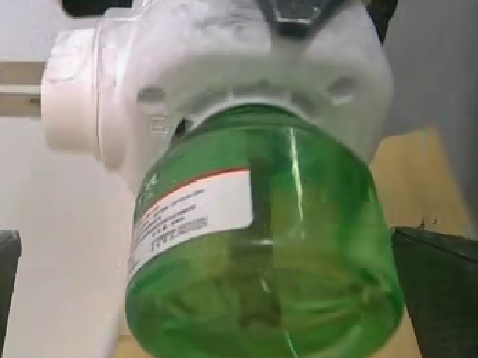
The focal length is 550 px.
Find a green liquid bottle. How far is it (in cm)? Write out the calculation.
Position in the image: (237, 313)
Endpoints: (132, 243), (390, 243)
Apparent span = 390 - 132 = 258 px
True span ≈ 4.7 cm
Distance = focal length * true span / apparent span = 550 * 4.7 / 258 = 10.0 cm
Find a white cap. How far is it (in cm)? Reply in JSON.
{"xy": [69, 92], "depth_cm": 13.0}
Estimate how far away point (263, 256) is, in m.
0.089
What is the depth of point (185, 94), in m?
0.114
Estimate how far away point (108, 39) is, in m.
0.128
